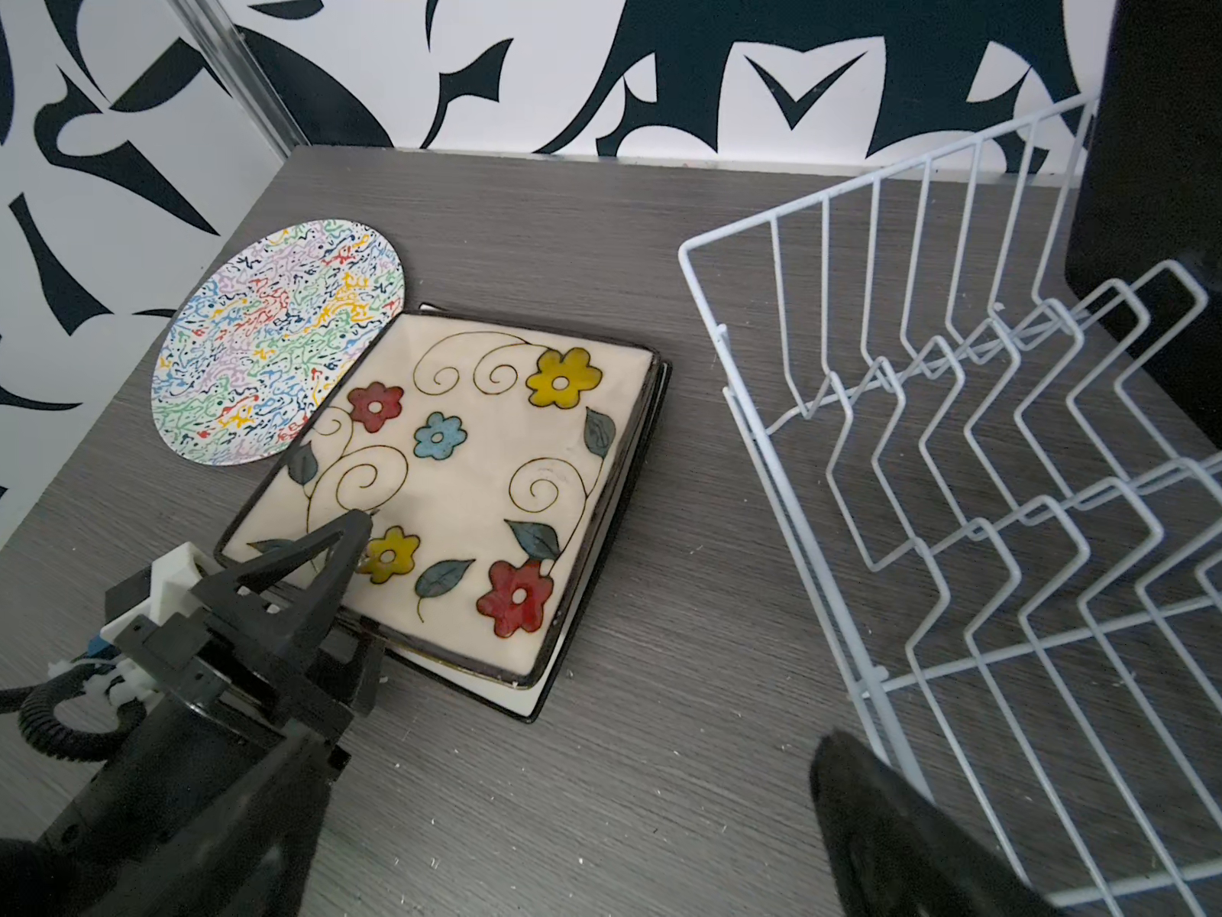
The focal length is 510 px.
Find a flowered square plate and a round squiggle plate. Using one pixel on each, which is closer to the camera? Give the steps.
Flowered square plate: pixel (476, 434), depth ≈ 33.9 cm
Round squiggle plate: pixel (287, 313), depth ≈ 48.0 cm
Comparison: 33.9 < 48.0
Closer: flowered square plate
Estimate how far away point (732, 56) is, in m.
0.404
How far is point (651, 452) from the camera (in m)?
0.344
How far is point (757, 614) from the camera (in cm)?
28.7
